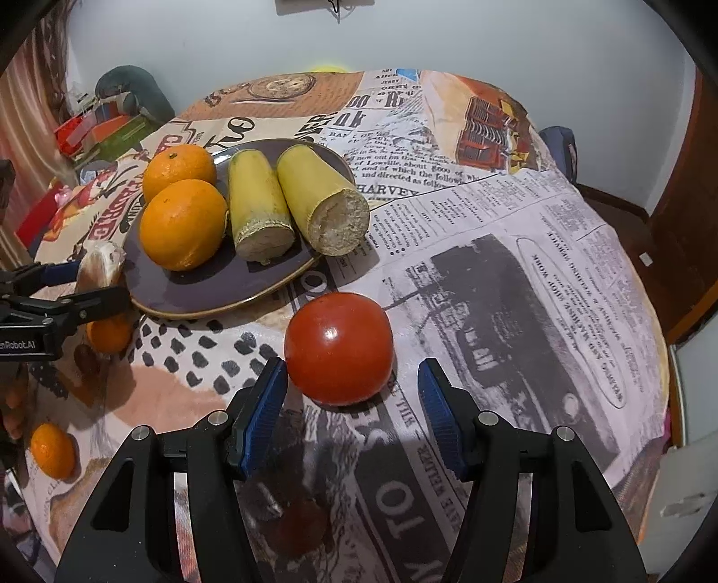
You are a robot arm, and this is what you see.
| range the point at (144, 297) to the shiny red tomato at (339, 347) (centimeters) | 14 |
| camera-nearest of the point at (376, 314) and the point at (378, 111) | point at (376, 314) |
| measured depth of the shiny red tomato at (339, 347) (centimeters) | 10 |
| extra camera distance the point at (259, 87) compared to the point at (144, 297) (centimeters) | 26 |
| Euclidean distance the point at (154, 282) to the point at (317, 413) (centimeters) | 14 |
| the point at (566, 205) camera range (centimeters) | 19 |
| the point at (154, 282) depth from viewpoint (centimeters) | 16 |
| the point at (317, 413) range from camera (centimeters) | 12 |
